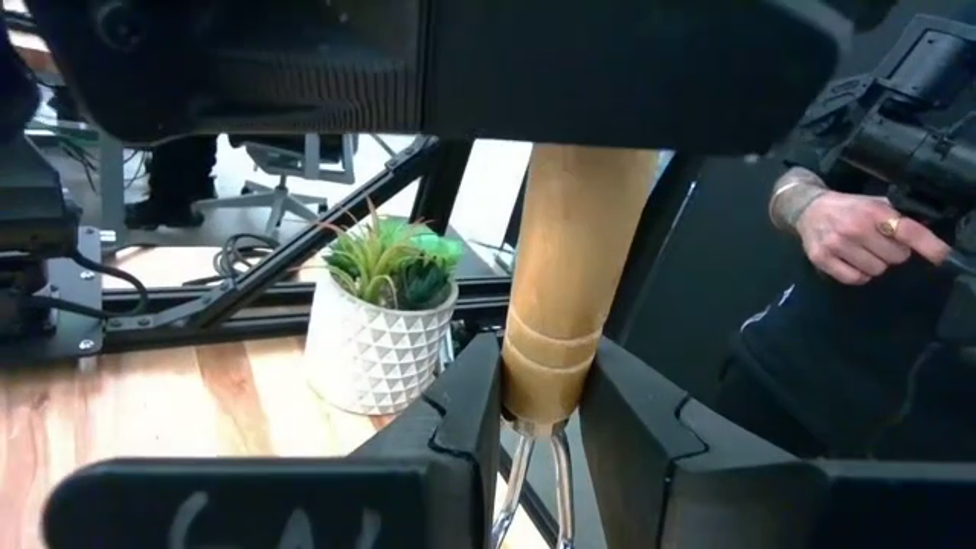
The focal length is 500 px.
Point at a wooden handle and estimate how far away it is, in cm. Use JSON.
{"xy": [587, 188], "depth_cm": 6.9}
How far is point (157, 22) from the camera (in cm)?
6.0
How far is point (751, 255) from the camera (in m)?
1.973
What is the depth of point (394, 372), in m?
0.471
